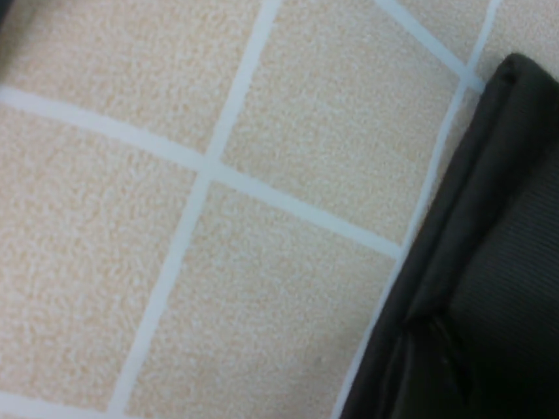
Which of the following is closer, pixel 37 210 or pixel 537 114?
pixel 37 210

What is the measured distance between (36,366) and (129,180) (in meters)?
0.028

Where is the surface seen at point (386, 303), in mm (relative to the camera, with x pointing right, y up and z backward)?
(20, -18, -110)

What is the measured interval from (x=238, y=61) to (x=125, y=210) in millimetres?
28

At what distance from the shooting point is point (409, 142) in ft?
0.358

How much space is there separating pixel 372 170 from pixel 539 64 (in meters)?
0.051

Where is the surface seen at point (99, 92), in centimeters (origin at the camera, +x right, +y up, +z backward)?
(-2.4, 1.6, -8.3)

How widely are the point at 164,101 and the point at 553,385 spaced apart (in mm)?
94

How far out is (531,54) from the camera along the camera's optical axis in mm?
124

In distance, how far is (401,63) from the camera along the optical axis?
0.107 meters

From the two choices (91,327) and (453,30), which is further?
(453,30)

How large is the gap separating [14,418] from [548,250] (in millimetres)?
98

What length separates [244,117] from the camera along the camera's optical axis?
9.1cm

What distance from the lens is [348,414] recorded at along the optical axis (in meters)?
0.108

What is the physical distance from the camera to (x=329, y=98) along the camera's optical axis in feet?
0.325

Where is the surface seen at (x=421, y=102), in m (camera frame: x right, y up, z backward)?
(0.027, 0.020, -0.110)

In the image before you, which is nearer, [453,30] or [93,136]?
[93,136]

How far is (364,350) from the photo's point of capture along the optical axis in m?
0.109

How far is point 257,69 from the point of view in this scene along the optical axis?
91 millimetres

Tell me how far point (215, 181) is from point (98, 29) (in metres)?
0.026

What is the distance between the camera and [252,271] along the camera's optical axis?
3.68 inches
